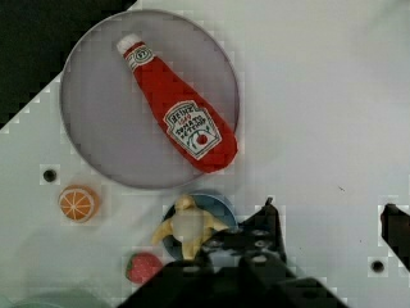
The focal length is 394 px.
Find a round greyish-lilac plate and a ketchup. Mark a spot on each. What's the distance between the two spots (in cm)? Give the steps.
Round greyish-lilac plate: at (99, 135), depth ≈ 53.7 cm
Ketchup: at (180, 112), depth ≈ 47.0 cm
Gap in the image plane ≈ 12.5 cm
Depth gap = 53.7 - 47.0 = 6.7 cm
Distance = √(gap in the image plane² + depth gap²) = √(12.5² + 6.7²) = 14.2 cm
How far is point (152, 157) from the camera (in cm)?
54.7
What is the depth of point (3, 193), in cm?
54.9
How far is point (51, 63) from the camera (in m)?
1.189
